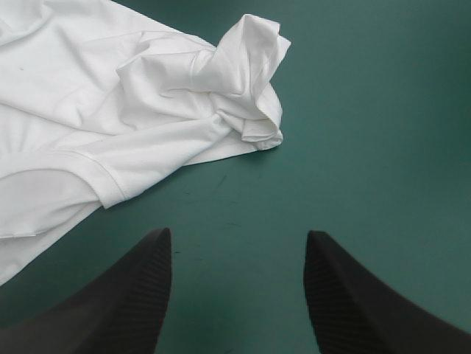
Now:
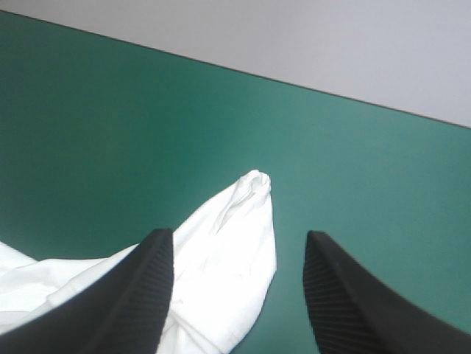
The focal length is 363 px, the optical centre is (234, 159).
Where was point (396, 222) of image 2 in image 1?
[404, 23]
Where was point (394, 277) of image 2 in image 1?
[402, 57]
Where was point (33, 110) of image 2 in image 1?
out of view
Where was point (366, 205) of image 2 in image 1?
[383, 11]
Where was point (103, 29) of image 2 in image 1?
out of view
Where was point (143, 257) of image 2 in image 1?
on the gripper
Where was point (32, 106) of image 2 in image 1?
out of view
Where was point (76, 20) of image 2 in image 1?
out of view
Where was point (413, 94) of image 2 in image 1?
out of view
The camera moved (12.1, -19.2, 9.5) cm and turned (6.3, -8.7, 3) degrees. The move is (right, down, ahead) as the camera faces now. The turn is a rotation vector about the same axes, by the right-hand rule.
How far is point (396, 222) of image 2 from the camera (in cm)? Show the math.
Same point in image 1: (404, 23)
Lens distortion: small
Without the rotation = (404, 23) rotated by (-6.3, 8.7, -3) degrees = (462, 47)
Shift in y = 47 - 222 = -175 px
Pixels from centre = 47 - 159 = -112 px
Depth = (focal length · move down - pixels from centre · move ahead) / shift = (363 · (-19.2) - (-112) · 9.5) / (-175) = (-6969.6 - (-1064)) / (-175) = -5905.6 / (-175) = 33.7 cm
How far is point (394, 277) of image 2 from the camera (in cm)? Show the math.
Same point in image 1: (402, 57)
Lens distortion: small
Without the rotation = (402, 57) rotated by (-6.3, 8.7, -3) degrees = (464, 82)
Shift in y = 82 - 277 = -195 px
Pixels from centre = 82 - 159 = -77 px
Depth = (focal length · move down - pixels from centre · move ahead) / shift = (363 · (-19.2) - (-77) · 9.5) / (-195) = (-6969.6 - (-731.5)) / (-195) = -6238.1 / (-195) = 32.0 cm
